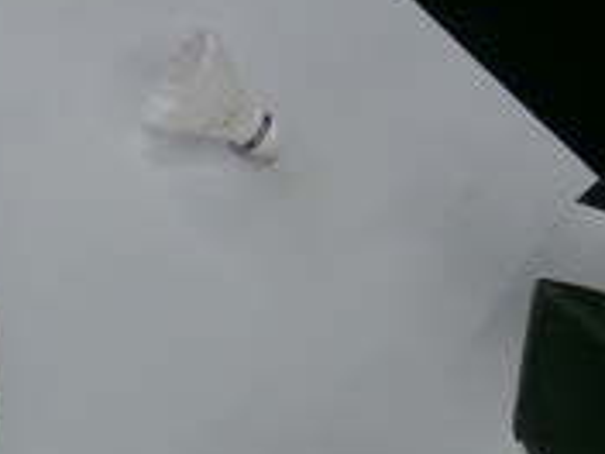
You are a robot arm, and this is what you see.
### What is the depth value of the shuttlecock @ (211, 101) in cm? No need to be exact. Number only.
41

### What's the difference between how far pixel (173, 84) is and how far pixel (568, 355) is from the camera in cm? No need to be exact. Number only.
36

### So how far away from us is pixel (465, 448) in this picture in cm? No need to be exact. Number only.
43

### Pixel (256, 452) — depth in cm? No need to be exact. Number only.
36

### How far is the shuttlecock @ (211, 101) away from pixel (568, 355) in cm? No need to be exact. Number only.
34

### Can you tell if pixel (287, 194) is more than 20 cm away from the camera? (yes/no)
Yes.

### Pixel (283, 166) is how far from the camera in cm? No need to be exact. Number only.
46

